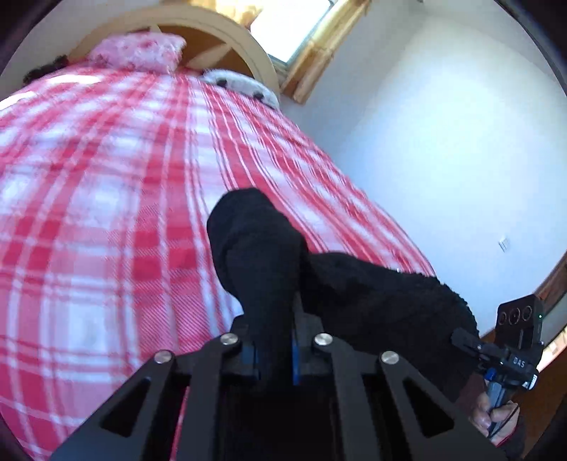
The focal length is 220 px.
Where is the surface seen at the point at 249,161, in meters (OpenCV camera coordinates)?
(-0.063, -0.190, 0.480)

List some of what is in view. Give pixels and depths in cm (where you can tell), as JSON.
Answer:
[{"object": "rounded wooden headboard", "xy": [245, 46]}, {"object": "white spotted pillow", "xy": [241, 83], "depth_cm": 112.1}, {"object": "pink pillow", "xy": [138, 53]}, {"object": "pants", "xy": [354, 284]}, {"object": "pale wall", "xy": [442, 142], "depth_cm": 116.0}]

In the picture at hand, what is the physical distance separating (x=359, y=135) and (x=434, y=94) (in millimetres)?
863

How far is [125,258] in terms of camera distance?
0.18 meters

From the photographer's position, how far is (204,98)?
708mm

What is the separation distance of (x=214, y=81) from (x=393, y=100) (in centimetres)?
152.2

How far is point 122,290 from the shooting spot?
0.527ft

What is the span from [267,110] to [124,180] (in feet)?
3.82

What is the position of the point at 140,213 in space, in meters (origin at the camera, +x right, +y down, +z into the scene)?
(-0.169, -0.036, 0.230)

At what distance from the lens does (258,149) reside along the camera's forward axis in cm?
56.9

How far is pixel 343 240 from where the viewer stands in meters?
0.39

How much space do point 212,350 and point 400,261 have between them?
500 mm

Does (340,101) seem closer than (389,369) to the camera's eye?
No

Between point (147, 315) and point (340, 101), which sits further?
point (340, 101)

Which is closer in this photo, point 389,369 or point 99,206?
point 389,369

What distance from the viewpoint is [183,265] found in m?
0.21

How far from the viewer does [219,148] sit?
45.3cm

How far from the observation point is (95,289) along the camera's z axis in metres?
0.14
